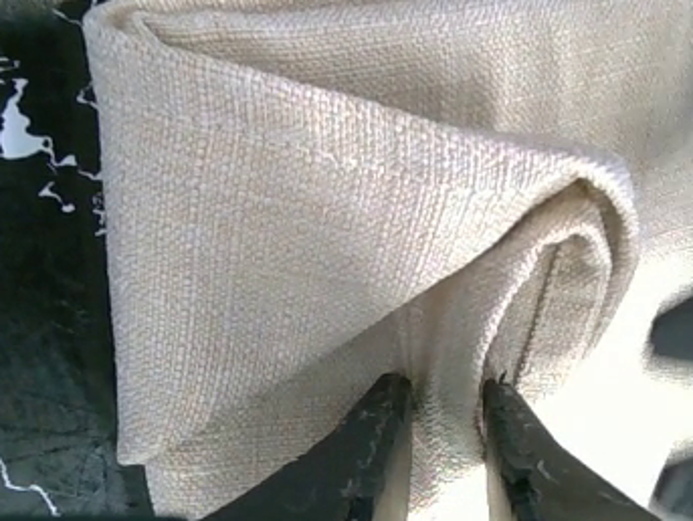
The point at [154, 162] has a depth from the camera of 12.2 cm.
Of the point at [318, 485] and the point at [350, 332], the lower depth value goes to the point at [318, 485].
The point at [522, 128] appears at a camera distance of 14.9 cm.
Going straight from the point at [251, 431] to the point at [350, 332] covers 2.6 cm.
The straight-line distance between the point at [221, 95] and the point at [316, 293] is 3.6 cm.
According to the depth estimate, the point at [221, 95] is 11.9 cm from the camera.
